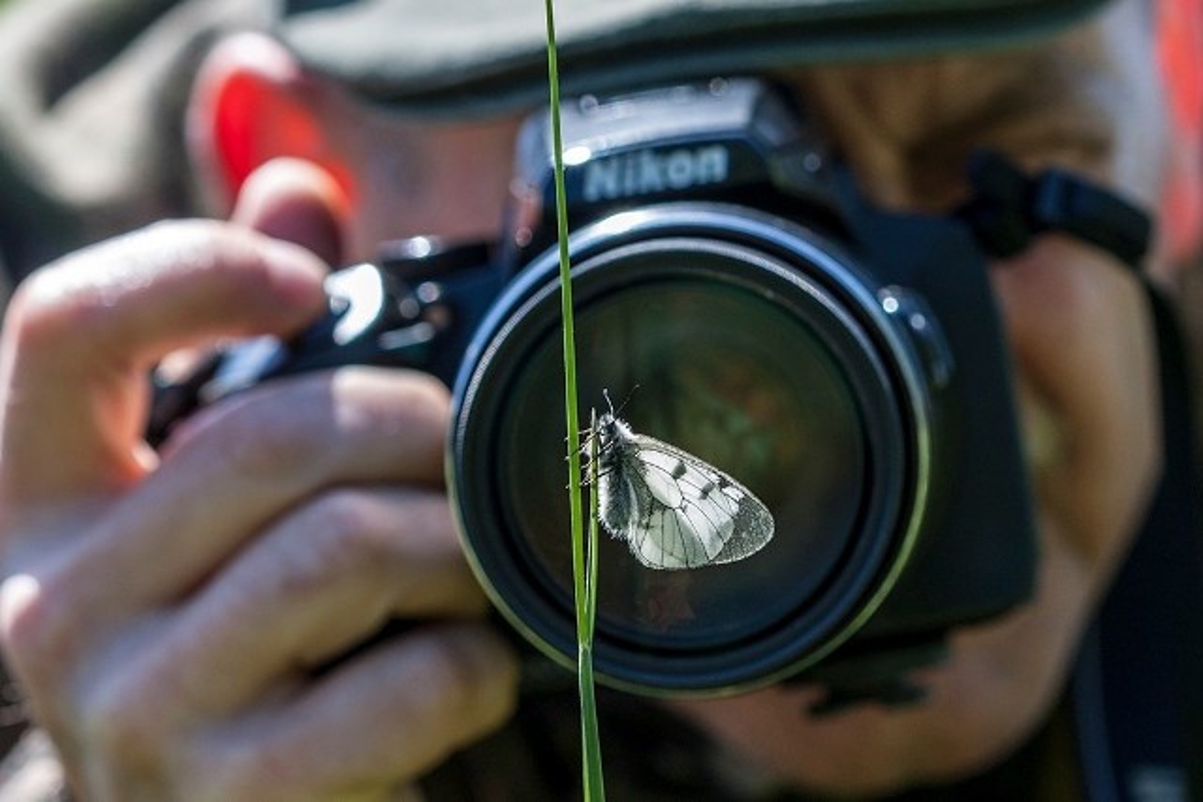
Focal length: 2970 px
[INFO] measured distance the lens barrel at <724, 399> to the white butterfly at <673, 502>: 9.2 centimeters
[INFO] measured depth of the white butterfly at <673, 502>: 39.6 centimeters
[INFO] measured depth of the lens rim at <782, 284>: 48.7 centimeters
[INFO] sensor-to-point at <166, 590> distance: 60.7 centimeters
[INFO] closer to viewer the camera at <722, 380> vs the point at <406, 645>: The camera at <722, 380>
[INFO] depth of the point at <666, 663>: 47.4 centimeters
